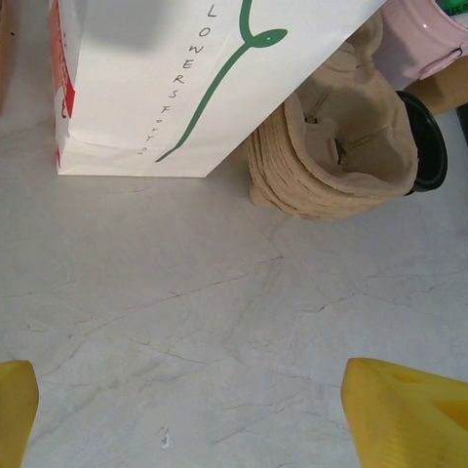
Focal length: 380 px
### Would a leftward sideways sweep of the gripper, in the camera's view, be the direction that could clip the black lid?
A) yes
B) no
B

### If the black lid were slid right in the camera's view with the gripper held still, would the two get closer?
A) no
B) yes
A

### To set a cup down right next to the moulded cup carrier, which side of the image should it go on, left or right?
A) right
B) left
A

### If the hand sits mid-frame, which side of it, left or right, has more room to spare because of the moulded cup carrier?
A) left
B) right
A

